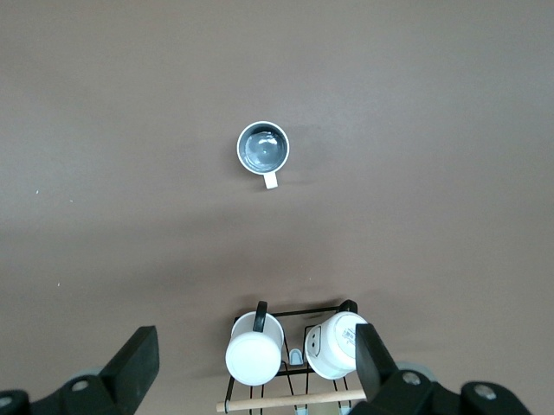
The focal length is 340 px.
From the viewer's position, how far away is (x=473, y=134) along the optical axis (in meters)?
0.609

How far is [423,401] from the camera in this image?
95 mm

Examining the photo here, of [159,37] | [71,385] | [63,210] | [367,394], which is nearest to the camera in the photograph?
[71,385]

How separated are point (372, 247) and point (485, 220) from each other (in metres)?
0.219

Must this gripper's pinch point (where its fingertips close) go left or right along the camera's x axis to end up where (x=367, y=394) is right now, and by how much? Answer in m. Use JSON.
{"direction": "right", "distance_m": 0.044}

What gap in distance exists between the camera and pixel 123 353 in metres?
0.124

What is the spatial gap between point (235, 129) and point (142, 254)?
0.298 meters

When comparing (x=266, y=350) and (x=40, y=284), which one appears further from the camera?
(x=40, y=284)

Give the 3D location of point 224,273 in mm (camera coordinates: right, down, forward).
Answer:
(-105, 125, 646)

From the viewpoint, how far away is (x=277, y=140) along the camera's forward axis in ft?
1.912

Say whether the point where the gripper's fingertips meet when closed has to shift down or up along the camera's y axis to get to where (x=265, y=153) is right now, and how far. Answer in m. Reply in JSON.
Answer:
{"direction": "up", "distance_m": 0.158}

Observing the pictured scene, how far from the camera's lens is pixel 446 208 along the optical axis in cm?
62.7

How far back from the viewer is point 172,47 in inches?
23.17

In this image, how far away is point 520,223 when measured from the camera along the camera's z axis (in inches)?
24.80

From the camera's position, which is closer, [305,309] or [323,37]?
[323,37]

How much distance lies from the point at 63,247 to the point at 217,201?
313mm

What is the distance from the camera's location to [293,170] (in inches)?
24.47

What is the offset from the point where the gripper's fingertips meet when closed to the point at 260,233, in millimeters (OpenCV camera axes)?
(-25, -12, 472)

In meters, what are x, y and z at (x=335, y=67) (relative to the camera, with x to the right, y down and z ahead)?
(0.100, -0.254, 0.596)

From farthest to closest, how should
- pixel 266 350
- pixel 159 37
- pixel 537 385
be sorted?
1. pixel 537 385
2. pixel 159 37
3. pixel 266 350

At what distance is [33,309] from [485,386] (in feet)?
2.602

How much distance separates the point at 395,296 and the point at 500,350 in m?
0.245

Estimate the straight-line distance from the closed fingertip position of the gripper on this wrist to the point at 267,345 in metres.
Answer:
0.377

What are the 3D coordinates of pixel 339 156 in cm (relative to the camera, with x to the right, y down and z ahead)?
(11.2, -9.8, 61.9)

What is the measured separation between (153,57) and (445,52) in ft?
1.700

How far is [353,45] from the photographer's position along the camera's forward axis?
1.937 feet

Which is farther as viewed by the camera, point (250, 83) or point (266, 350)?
point (250, 83)
